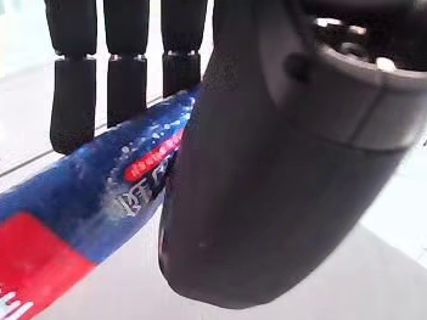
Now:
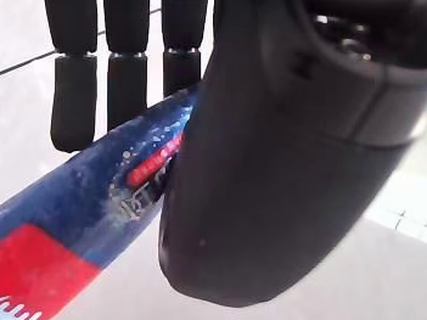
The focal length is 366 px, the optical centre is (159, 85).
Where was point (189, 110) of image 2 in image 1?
on the gripper
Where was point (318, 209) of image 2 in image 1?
on the gripper
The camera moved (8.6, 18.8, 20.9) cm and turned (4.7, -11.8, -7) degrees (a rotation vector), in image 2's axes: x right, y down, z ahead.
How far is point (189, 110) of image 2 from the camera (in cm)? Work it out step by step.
In image 1: it moves with the camera, so can't triangulate
Estimated depth ≈ 14.6 cm
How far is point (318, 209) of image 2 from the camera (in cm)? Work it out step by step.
In image 1: it moves with the camera, so can't triangulate
Estimated depth ≈ 9.5 cm
